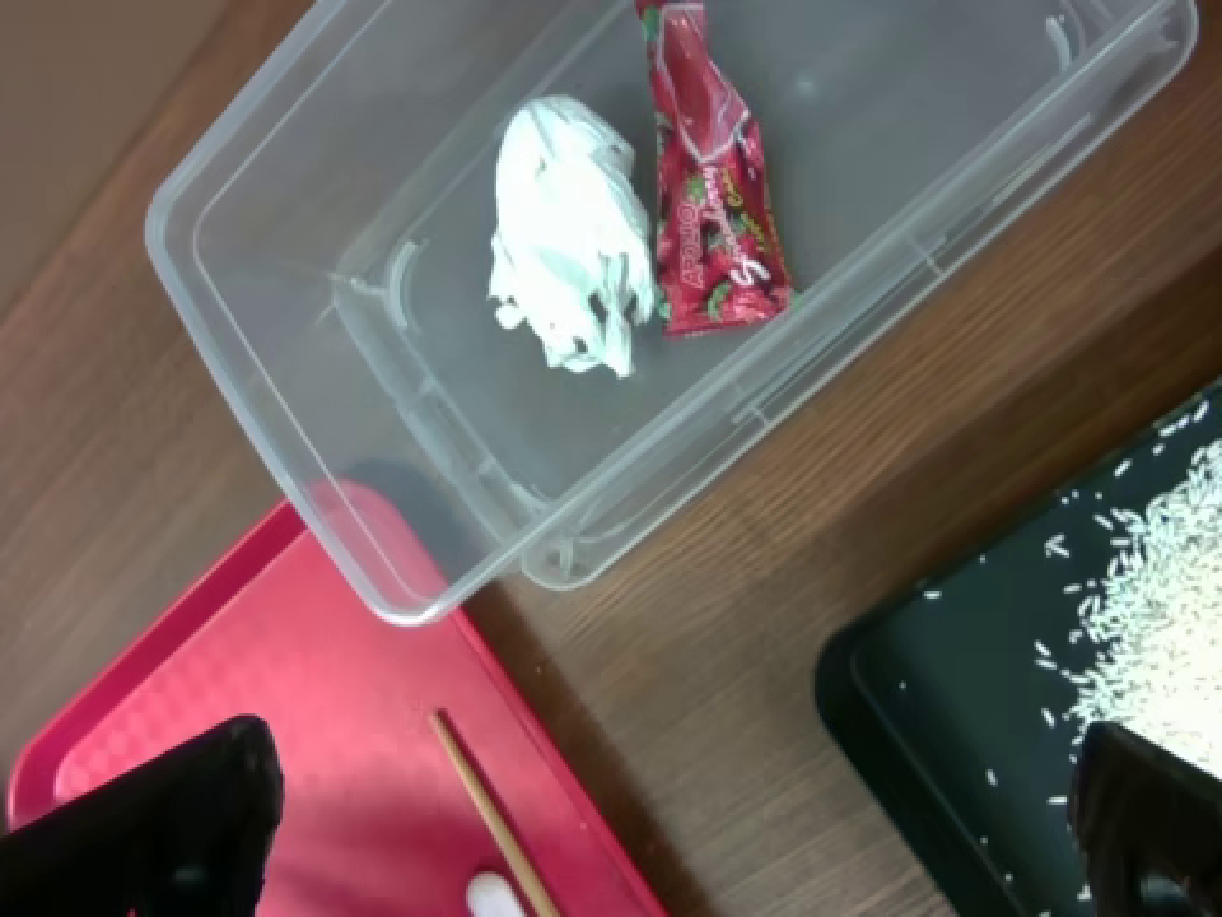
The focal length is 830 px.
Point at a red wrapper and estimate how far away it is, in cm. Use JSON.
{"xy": [719, 253], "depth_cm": 31.1}
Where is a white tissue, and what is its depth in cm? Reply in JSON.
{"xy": [571, 217], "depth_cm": 31.7}
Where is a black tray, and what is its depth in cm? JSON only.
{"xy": [933, 686], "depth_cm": 30.5}
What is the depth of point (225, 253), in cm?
29.9
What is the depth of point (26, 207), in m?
0.445
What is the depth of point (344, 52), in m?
0.279
